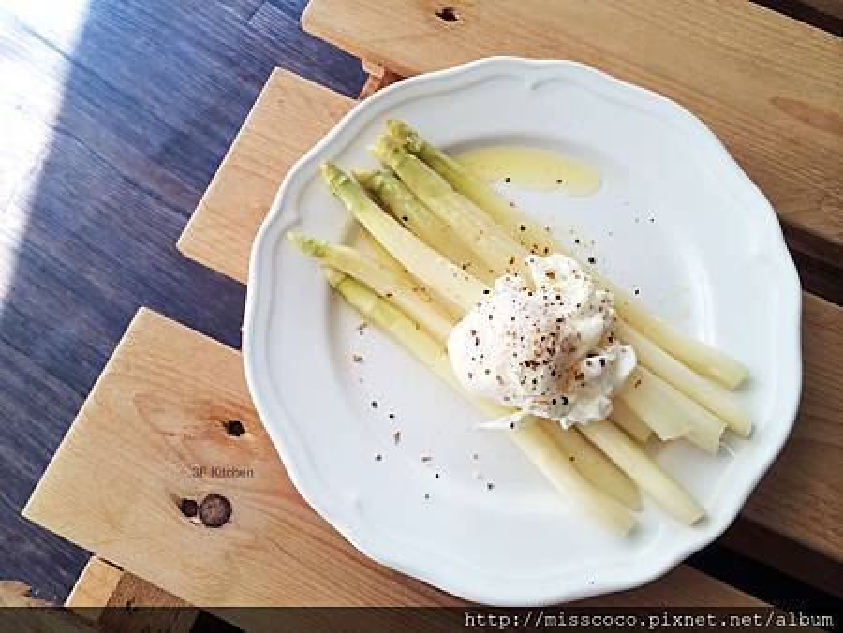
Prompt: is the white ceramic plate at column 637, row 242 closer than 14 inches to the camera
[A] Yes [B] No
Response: B

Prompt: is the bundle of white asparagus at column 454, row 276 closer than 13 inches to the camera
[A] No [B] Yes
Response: A

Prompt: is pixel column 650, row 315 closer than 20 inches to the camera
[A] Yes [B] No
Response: B

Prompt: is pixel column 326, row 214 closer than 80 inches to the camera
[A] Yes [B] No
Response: A

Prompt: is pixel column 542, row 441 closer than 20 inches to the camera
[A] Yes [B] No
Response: B

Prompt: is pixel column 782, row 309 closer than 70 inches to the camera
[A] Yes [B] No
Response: A

